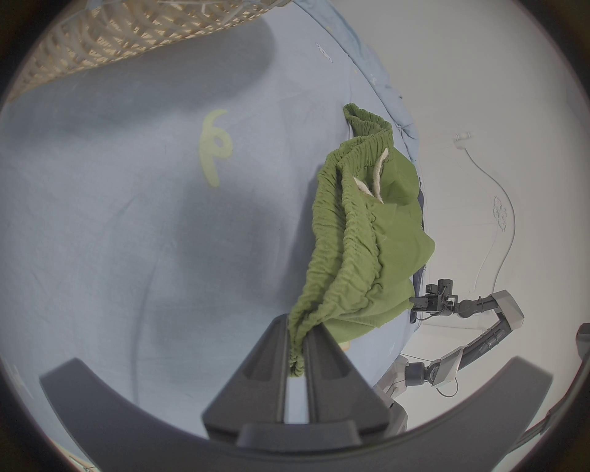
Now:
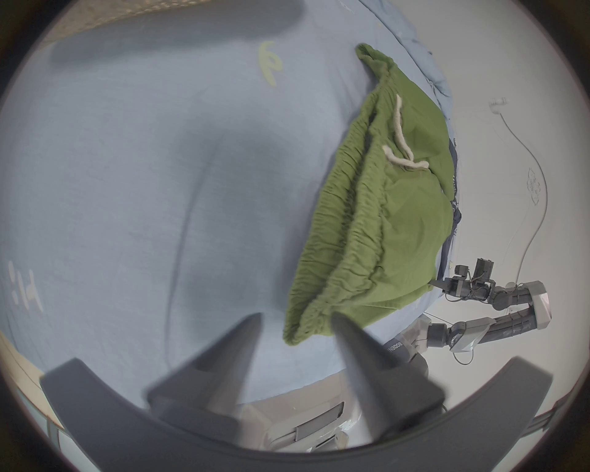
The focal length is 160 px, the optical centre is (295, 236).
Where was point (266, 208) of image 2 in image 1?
[215, 341]
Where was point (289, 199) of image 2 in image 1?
[240, 324]
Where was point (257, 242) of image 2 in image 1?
[209, 372]
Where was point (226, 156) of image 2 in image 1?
[161, 294]
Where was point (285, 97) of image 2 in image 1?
[234, 195]
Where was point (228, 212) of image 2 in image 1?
[174, 352]
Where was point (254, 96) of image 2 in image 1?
[192, 203]
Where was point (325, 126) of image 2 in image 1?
[284, 224]
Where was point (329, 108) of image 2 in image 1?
[290, 197]
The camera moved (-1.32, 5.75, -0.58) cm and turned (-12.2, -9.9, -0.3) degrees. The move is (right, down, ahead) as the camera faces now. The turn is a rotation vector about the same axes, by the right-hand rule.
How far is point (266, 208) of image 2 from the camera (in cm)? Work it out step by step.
Match in image 1: (215, 341)
Lens distortion: too large to triangulate
Depth by eye ≈ 9.6 cm
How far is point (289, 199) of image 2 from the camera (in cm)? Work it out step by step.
Match in image 1: (240, 324)
Lens distortion: too large to triangulate
Depth by eye ≈ 10.4 cm
